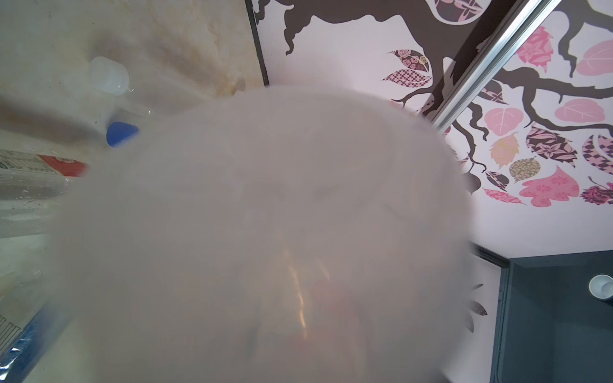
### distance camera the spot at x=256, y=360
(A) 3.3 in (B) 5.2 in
(B)

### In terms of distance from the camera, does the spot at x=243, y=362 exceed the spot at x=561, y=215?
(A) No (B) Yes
(A)

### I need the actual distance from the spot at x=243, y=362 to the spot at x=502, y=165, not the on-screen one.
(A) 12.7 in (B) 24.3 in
(B)

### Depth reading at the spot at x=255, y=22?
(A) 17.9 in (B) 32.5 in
(A)

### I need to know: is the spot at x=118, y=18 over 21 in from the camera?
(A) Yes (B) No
(B)

